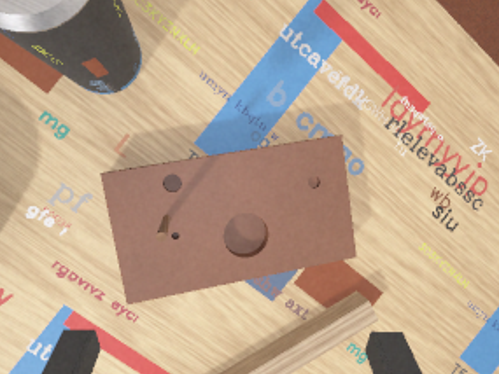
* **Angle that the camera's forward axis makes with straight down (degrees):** 12°
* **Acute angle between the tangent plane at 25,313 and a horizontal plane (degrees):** 0°
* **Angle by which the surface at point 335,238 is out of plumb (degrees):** 90°
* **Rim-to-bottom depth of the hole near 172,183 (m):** 0.009 m
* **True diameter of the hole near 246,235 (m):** 0.032 m
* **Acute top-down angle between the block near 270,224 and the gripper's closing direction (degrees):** 10°
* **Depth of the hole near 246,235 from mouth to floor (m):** 0.010 m
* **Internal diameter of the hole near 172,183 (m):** 0.013 m
